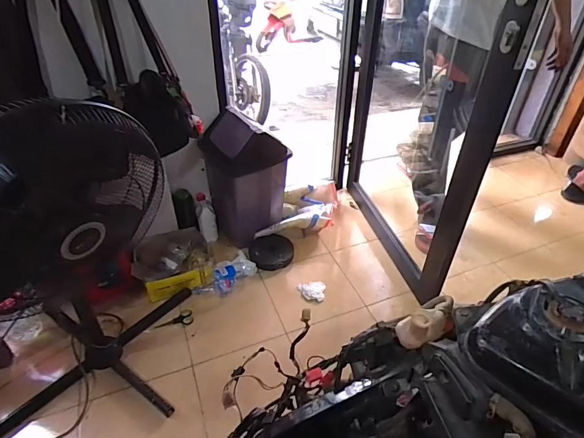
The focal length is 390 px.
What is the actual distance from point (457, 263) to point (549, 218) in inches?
26.84

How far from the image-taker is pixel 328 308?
4.660ft

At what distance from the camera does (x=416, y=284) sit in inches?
56.22

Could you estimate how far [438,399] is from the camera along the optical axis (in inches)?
18.64

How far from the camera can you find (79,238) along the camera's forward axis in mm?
705

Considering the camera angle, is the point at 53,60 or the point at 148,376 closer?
the point at 53,60

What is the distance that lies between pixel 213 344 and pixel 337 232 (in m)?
1.086

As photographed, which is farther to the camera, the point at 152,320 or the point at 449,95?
the point at 449,95

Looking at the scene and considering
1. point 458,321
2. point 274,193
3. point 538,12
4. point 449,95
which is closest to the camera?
point 458,321

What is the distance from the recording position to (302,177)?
2086 millimetres

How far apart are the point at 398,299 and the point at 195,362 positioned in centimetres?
74.0

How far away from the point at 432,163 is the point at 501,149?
78.9 cm

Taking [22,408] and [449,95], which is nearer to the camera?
[22,408]

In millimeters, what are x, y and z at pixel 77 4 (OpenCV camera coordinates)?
(-527, -530, 1004)

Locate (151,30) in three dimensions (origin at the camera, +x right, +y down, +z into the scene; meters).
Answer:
(-0.389, -0.527, 1.121)

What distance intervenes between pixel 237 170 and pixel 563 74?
2188 mm

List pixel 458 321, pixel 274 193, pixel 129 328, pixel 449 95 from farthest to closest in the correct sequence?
pixel 449 95 > pixel 274 193 > pixel 129 328 > pixel 458 321

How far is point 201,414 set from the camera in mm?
1117

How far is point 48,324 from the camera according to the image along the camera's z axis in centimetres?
136.8

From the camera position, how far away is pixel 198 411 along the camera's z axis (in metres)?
1.122

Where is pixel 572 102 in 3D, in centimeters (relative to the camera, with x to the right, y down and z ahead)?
(175.6, -72.8, 230.5)

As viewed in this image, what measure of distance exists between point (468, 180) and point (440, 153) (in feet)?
3.391

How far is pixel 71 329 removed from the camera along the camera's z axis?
126.4 cm
